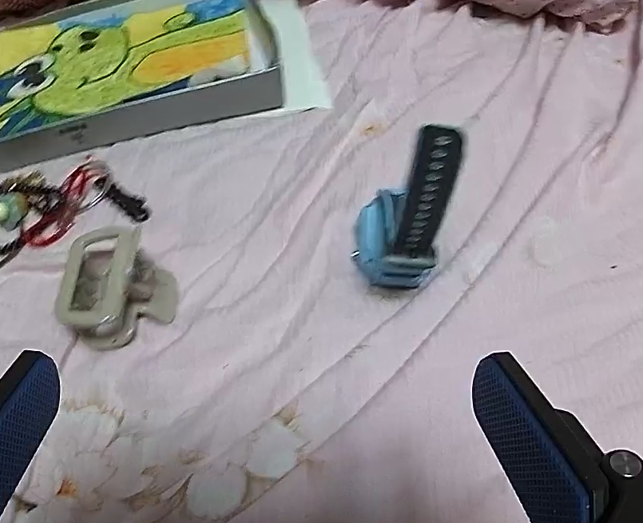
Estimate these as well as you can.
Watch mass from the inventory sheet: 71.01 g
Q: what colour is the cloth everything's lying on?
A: The cloth is pale pink.
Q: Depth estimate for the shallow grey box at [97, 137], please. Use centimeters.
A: Its depth is about 33.3cm.
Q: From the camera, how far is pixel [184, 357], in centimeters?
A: 22.4cm, roughly.
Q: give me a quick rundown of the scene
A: A wrinkled, floral-patterned cloth has a watch, a claw hair clip and a bunch of keyring charms lying on it. A box with a colourful cartoon picture sits at the top left. Two gripper fingers show at the bottom corners.
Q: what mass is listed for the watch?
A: The watch is listed at 71.01 g.
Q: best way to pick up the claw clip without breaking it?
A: Grip it gently, don't force the jaws.
